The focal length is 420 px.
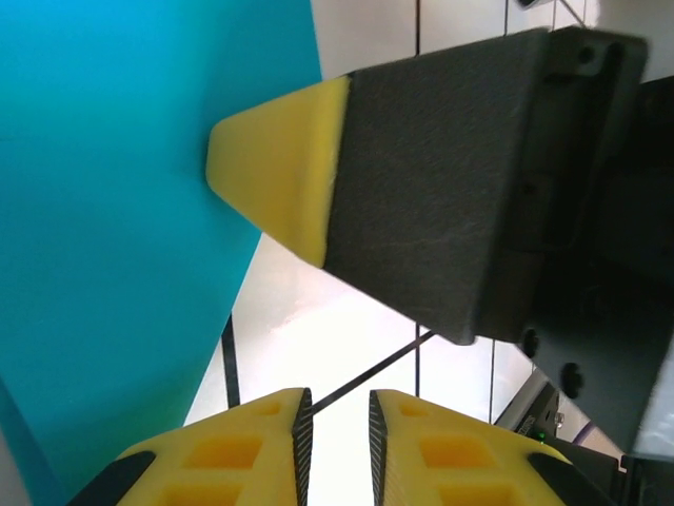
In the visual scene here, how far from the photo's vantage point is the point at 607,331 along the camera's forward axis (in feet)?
0.232

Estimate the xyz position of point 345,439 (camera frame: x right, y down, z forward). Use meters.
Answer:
(0.004, 0.069, 0.155)

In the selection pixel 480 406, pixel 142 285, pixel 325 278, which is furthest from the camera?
pixel 480 406

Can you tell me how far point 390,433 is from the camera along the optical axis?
0.228ft

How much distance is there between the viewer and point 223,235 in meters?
0.105

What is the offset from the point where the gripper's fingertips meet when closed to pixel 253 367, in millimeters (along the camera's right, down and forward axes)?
(-25, -3, 24)

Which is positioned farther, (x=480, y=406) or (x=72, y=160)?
(x=480, y=406)

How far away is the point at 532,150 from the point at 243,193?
0.059 meters

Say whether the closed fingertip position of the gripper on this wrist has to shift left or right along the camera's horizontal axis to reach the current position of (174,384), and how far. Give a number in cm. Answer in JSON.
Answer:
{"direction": "left", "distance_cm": 4.0}

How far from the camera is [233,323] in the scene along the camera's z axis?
111mm

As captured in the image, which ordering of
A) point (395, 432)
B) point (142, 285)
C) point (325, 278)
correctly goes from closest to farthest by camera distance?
point (395, 432) → point (142, 285) → point (325, 278)

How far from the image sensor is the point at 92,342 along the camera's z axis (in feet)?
0.273

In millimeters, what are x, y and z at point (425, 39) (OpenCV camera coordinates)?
(37, -89, 170)

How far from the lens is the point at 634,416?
63mm

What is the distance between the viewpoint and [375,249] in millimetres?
77

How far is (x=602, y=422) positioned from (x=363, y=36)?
129mm

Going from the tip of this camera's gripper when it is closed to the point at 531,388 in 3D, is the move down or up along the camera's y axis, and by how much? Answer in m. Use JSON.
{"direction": "down", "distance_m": 0.080}

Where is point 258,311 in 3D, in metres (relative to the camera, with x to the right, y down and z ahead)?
(-0.021, 0.016, 0.117)

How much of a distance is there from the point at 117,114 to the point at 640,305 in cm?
10.0

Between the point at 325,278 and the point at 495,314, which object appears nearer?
the point at 495,314

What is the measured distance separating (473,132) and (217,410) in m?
0.091

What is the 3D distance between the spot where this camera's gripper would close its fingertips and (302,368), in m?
0.042

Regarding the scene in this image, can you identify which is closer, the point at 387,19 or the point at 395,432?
the point at 395,432

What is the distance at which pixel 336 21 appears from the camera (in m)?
0.129

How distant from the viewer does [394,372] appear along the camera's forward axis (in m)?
0.178

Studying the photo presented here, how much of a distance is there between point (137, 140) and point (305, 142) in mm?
37

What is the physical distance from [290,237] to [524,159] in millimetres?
48
